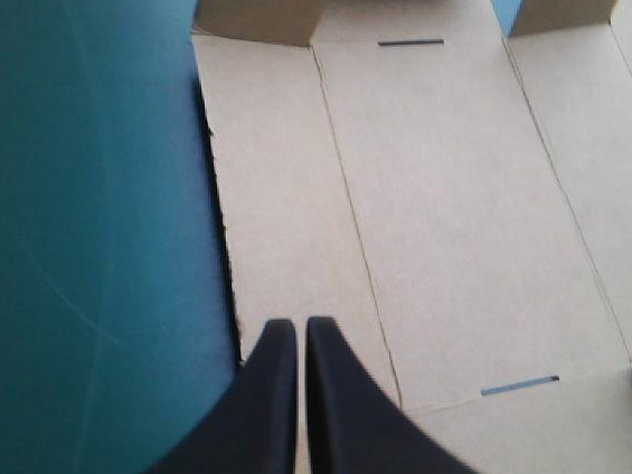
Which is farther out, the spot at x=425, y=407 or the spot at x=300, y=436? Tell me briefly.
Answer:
The spot at x=425, y=407 is the farther one.
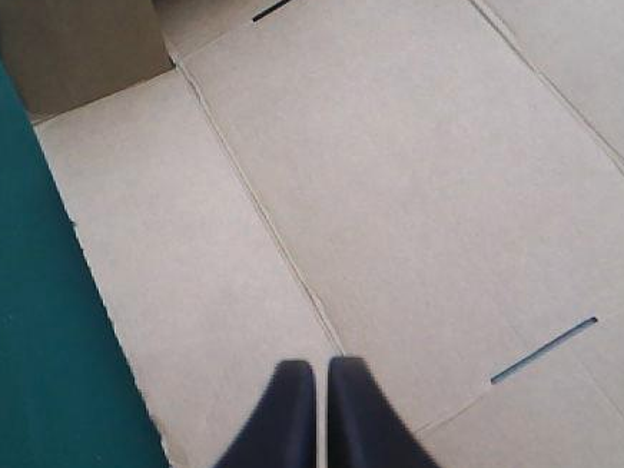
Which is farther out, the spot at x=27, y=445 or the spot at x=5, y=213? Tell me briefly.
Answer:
The spot at x=5, y=213 is the farther one.
